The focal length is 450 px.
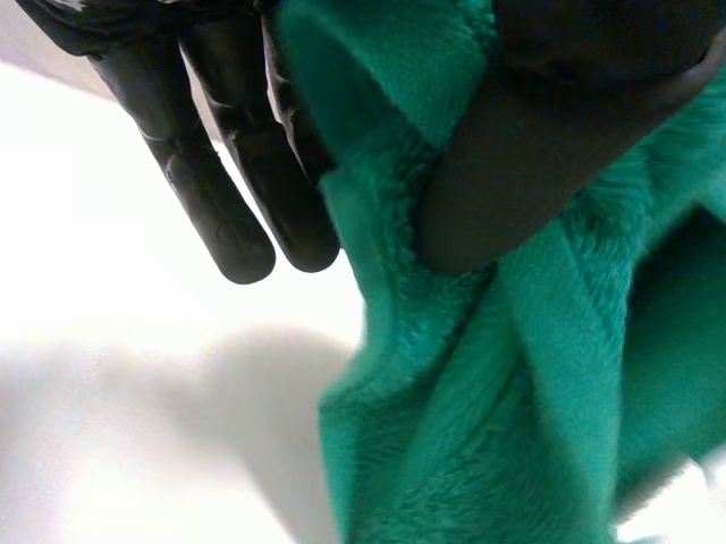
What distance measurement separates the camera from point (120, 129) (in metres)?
0.47

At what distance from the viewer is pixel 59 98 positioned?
0.49 metres

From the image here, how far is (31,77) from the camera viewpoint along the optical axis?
0.50 m

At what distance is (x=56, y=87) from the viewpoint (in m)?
0.51

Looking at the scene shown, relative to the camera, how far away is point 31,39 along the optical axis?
0.53 meters

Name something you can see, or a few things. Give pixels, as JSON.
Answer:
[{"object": "towel", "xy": [499, 431]}]

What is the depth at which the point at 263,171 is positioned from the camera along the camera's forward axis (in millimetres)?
129
